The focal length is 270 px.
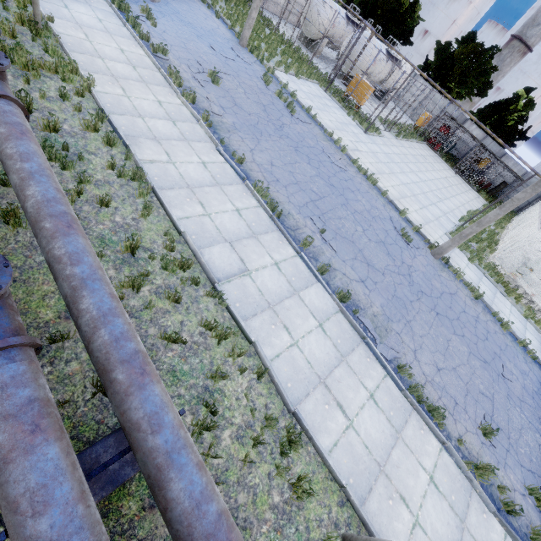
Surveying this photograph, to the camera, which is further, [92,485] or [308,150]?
[308,150]

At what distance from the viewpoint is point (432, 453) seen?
632 centimetres

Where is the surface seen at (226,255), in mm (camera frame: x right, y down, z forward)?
(-1089, -363, 6641)

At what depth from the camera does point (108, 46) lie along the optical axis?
31.4 feet

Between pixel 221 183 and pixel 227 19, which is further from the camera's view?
pixel 227 19

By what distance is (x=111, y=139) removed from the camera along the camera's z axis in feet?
22.1

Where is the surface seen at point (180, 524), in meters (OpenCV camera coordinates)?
(-0.91, 2.58, 2.74)

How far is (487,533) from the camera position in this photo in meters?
5.82

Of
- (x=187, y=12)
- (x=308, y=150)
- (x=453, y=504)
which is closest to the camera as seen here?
(x=453, y=504)

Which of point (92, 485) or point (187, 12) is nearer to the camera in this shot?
point (92, 485)

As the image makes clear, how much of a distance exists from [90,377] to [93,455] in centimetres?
118

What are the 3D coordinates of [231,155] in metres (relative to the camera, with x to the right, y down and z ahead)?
(-1.37, -3.98, 9.41)

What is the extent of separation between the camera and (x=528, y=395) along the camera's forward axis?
392 inches

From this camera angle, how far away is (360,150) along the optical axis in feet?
55.5

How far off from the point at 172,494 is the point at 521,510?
8.16 metres

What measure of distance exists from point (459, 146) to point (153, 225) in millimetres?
39459

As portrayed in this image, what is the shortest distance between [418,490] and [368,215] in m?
9.60

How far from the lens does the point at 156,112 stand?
28.6ft

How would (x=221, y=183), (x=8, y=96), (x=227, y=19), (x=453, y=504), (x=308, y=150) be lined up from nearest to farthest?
(x=8, y=96) < (x=453, y=504) < (x=221, y=183) < (x=308, y=150) < (x=227, y=19)

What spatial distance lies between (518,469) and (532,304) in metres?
11.8

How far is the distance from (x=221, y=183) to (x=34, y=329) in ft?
19.2

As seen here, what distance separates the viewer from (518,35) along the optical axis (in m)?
57.0

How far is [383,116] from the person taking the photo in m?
27.3
